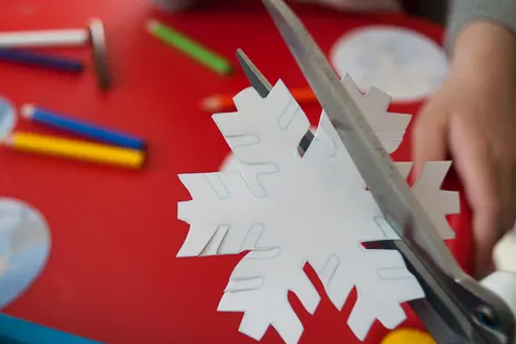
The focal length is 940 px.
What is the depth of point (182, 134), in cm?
65.8
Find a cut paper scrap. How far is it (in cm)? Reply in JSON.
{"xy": [304, 216], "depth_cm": 44.0}
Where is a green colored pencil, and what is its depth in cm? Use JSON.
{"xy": [189, 47], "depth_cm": 72.3}
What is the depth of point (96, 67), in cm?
69.3
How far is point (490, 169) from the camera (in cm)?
58.8
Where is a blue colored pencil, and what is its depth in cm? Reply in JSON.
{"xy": [80, 127], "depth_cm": 65.6}
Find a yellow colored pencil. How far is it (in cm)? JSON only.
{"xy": [76, 149], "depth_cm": 64.4}
